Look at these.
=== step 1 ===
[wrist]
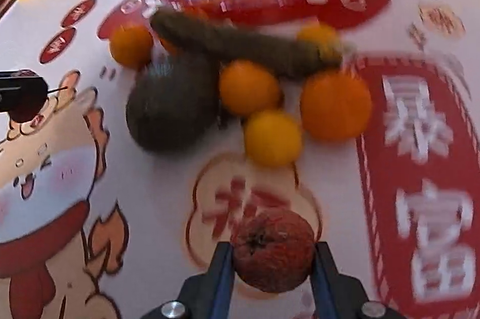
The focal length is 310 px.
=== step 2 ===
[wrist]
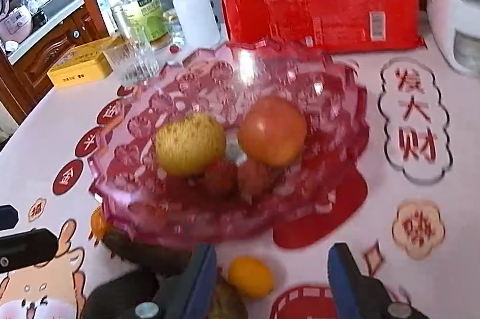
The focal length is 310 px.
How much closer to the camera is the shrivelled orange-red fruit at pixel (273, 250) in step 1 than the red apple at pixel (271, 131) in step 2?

17 cm

